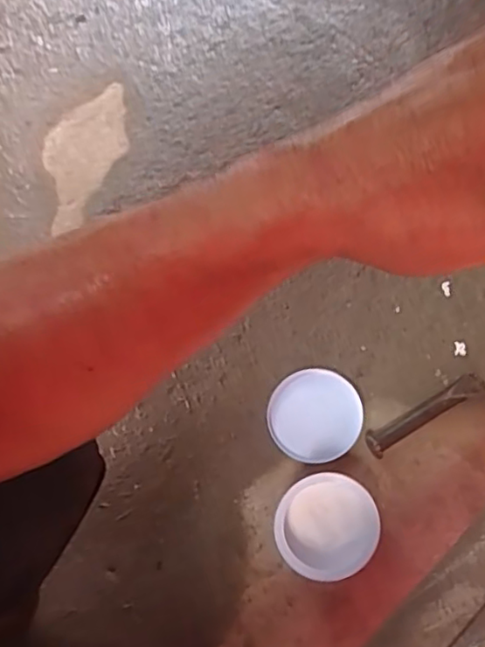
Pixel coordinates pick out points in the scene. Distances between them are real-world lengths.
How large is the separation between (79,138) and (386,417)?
528 mm

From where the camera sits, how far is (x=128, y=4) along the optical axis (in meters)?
0.91

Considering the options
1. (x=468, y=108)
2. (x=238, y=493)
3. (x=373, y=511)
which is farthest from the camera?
(x=238, y=493)

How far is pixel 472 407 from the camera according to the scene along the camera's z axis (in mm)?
658

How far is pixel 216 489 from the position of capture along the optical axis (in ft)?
2.20

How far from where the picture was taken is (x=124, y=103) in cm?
85.9

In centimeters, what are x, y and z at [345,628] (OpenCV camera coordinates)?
(10.7, 31.9, 60.0)

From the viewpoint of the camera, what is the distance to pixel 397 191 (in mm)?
195

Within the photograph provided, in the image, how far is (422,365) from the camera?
0.69m

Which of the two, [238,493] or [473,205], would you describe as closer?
[473,205]

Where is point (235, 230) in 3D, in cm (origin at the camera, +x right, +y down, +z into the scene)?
(-0.1, -3.0, 22.1)

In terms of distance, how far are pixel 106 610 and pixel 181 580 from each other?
0.278ft

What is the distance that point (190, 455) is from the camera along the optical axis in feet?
2.26

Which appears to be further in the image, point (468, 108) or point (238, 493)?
point (238, 493)

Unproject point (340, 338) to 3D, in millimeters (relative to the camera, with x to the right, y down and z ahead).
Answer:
(116, 21, 719)

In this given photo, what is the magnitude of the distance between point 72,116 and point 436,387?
0.57 meters

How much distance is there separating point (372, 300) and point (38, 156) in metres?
0.46

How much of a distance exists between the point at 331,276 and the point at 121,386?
0.50m

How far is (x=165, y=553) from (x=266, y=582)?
0.371ft

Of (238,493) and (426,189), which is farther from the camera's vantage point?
(238,493)

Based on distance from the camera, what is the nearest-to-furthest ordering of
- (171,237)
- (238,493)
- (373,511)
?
(171,237) → (373,511) → (238,493)

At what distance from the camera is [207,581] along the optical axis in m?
0.64

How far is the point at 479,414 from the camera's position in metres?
0.66
